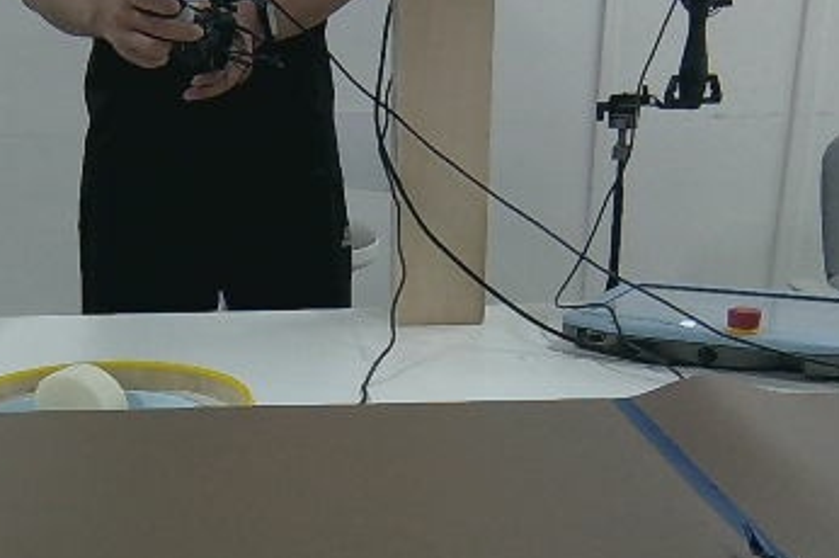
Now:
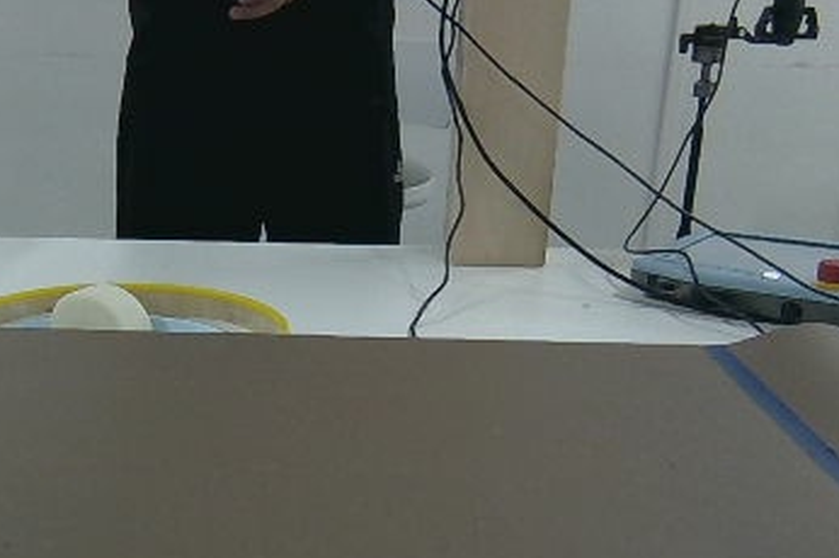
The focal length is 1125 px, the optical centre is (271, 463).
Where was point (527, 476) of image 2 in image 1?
[460, 521]
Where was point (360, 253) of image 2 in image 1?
[313, 318]
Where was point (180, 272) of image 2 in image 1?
[146, 345]
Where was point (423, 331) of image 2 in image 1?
[373, 391]
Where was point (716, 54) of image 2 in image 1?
[629, 120]
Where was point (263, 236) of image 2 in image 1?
[221, 305]
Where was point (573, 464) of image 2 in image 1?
[499, 508]
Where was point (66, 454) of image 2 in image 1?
[70, 522]
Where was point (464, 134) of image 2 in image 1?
[402, 207]
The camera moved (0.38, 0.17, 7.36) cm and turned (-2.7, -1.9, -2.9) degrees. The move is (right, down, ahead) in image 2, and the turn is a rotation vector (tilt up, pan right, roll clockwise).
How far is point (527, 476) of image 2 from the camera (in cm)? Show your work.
Match in image 1: (460, 521)
Lens distortion: small
Without the rotation = (460, 521) rotated by (2.7, 1.9, 2.9) degrees = (496, 479)
Disparity in x = 496 − 527 = -31 px
Pixels from centre = 496 − 271 = 225 px
Depth = (focal length × move right − pixels from centre × move ahead) / disparity = (1125 × 0.38 − 225 × 7.36) / (-31) = (427.5 − 1656) / (-31) = -1228.5 / (-31) = 39.6 cm
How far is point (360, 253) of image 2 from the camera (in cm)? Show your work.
Match in image 1: (313, 318)
Lens distortion: small
Without the rotation = (313, 318) rotated by (2.7, 1.9, 2.9) degrees = (360, 267)
Disparity in y = 267 − 253 = 14 px
Pixels from centre = 267 − 463 = -196 px
Depth = (focal length × move down − pixels from centre × move ahead) / disparity = (1125 × 0.17 − (-196) × 7.36) / 14 = (191.25 − (-1442.56)) / 14 = 1633.81 / 14 = 116.7 cm
